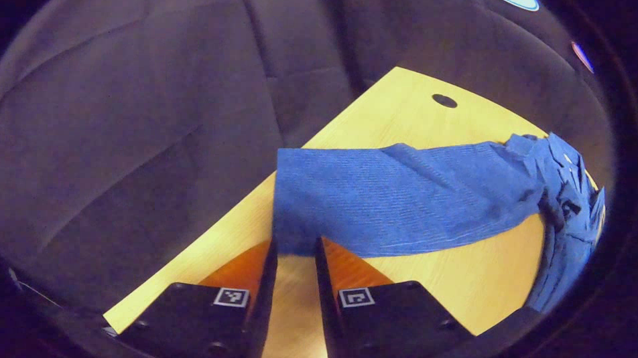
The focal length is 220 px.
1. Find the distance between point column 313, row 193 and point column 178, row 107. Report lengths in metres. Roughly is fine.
0.39 metres
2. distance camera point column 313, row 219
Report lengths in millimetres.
180 millimetres
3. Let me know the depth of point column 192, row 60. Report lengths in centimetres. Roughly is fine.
33 centimetres
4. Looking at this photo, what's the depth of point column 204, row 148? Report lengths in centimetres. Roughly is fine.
47 centimetres
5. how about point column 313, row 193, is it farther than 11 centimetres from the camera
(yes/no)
yes
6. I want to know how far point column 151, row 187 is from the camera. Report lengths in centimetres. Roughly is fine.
41 centimetres
